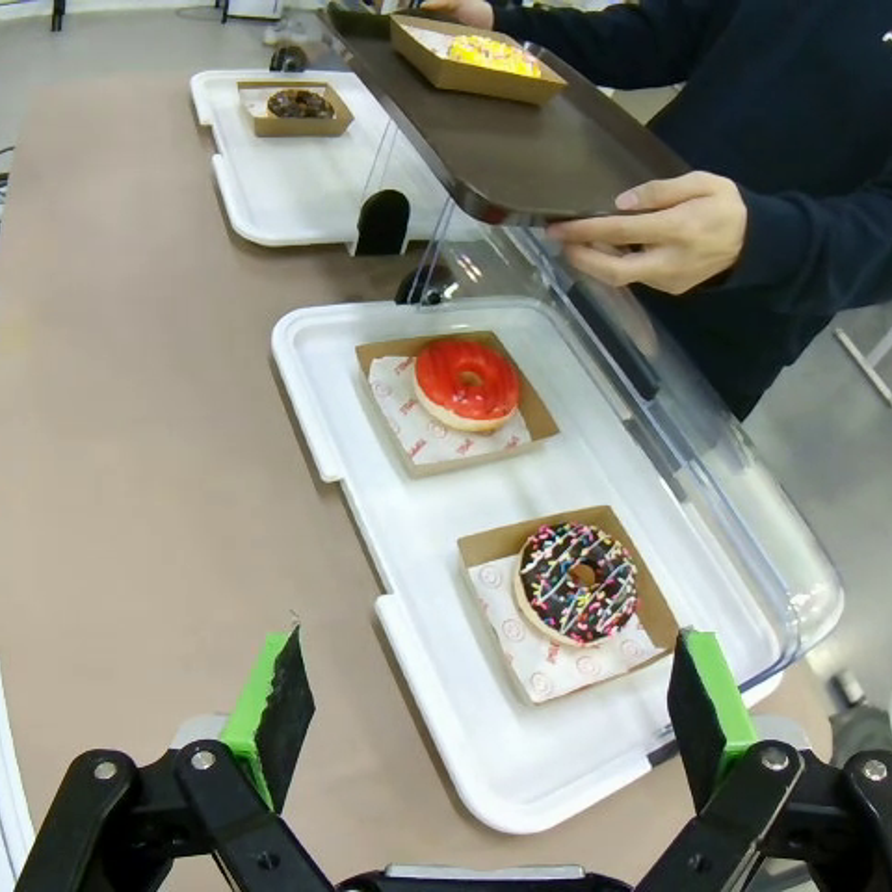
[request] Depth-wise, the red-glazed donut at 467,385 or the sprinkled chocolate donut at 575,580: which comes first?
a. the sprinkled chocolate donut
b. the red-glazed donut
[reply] a
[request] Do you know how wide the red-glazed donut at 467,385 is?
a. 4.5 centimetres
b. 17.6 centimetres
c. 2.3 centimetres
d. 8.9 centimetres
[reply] d
